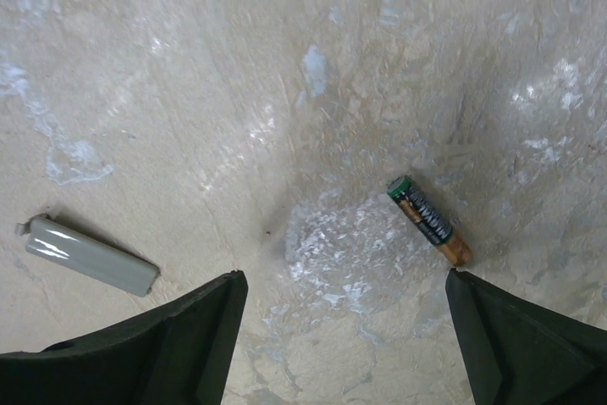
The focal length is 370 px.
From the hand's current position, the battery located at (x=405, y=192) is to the right.
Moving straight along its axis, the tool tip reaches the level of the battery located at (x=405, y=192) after 1.4 cm.
